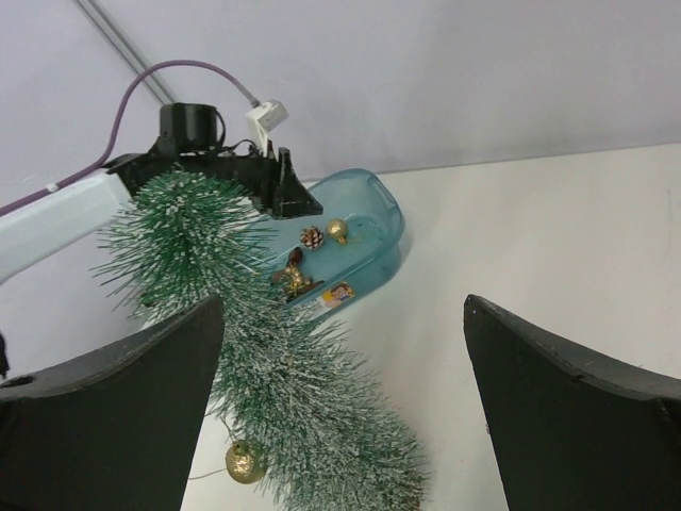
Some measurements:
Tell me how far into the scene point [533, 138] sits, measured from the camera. Somewhere near 26.1 in.
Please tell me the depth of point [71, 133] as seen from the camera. It's about 31.1 in away.
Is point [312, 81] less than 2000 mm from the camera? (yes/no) yes
